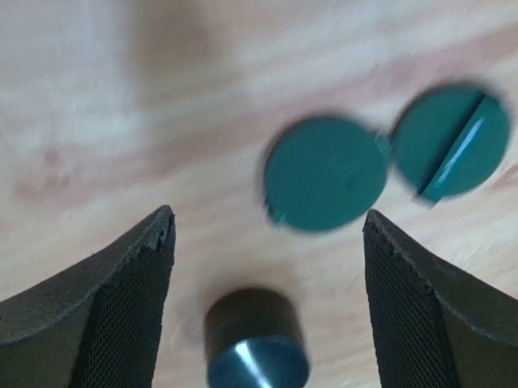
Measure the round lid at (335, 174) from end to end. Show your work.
Physical size ≈ 5.2 cm
Endpoints: (263, 174), (386, 174)
Apparent size = 386 - 263 = 123 px
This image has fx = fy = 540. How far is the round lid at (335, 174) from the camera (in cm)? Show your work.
Distance = focal length * physical size / apparent size = 540 * 5.2 / 123 = 22.8 cm
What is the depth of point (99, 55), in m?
0.194
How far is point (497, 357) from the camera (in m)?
0.061
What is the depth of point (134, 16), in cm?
19.0
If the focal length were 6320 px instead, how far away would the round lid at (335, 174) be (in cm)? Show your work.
Distance = focal length * physical size / apparent size = 6320 * 5.2 / 123 = 267.2 cm
